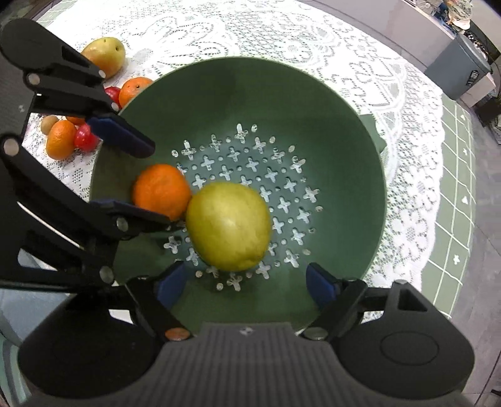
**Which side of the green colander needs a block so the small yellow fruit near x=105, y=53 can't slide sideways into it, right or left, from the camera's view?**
left

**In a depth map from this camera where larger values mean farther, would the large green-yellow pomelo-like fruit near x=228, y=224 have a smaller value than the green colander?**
yes

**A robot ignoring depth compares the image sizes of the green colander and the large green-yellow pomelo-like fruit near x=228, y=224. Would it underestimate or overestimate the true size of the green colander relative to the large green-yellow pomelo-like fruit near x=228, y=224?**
underestimate

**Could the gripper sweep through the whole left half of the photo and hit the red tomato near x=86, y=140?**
yes

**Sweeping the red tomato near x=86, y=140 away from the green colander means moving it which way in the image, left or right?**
left

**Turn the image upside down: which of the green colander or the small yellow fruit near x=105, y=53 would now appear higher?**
the green colander

